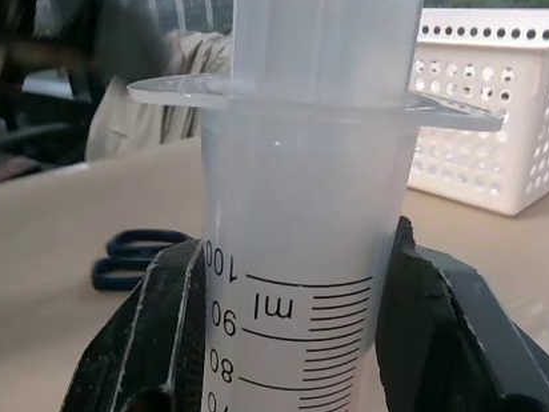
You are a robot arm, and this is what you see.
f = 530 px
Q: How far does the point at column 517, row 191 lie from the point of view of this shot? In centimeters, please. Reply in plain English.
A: The camera sees the point at column 517, row 191 at a depth of 39.1 cm.
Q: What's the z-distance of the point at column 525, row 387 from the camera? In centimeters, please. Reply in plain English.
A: The point at column 525, row 387 sits 6.0 cm from the camera.
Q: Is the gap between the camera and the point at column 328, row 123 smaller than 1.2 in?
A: No
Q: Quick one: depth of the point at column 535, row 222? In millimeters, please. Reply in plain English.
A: The z-distance from the camera to the point at column 535, row 222 is 385 mm.
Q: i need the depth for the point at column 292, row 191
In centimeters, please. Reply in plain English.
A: The point at column 292, row 191 sits 7.6 cm from the camera.
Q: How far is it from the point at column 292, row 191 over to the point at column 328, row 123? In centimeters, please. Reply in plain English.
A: The direct distance between the point at column 292, row 191 and the point at column 328, row 123 works out to 1.1 cm.
